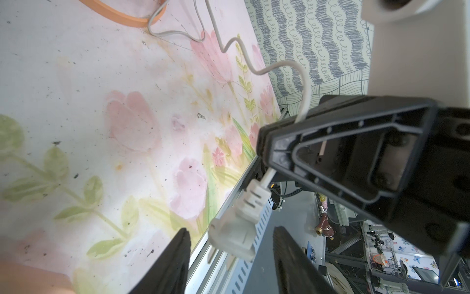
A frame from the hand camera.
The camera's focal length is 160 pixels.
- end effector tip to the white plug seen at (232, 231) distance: 0.013 m
